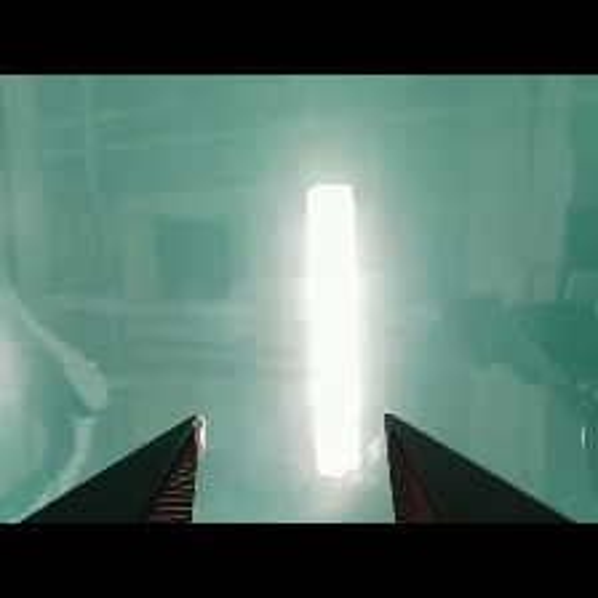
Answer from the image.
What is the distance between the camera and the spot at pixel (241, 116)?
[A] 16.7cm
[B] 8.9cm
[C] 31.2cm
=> [C] 31.2cm
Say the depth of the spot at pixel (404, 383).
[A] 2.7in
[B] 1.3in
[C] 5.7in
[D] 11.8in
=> [D] 11.8in
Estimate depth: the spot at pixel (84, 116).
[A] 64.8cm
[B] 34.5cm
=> [B] 34.5cm
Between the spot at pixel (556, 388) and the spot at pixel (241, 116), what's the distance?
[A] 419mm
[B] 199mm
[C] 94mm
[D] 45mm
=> [B] 199mm
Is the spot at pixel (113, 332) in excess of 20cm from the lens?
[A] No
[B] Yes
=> [B] Yes
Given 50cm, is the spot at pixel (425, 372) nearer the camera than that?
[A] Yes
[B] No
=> [A] Yes
